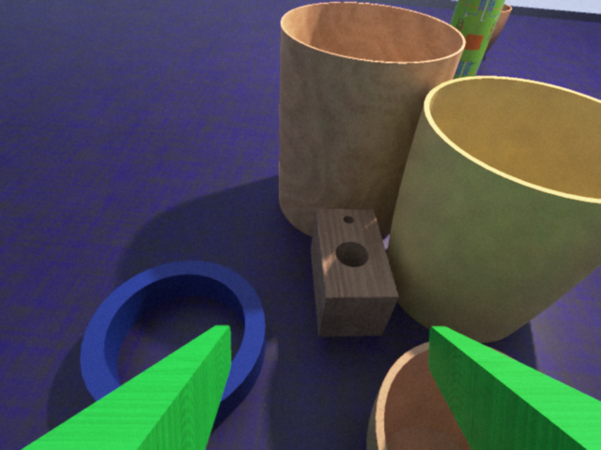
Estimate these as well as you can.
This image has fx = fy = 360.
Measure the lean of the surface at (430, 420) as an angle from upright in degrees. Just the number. 23
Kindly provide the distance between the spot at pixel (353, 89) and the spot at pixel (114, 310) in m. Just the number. 0.19
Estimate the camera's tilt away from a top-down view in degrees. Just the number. 45
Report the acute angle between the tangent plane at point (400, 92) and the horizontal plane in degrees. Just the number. 90
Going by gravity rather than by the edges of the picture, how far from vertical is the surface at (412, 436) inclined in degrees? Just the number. 90
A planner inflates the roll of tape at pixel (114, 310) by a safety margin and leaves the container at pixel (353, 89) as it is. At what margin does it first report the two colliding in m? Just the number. 0.08
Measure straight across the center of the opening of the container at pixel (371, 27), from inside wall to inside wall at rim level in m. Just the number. 0.11
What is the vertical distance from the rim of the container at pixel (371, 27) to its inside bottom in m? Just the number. 0.14
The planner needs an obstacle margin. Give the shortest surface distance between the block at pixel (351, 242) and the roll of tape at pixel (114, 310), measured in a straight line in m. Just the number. 0.03
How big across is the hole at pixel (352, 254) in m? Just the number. 0.02
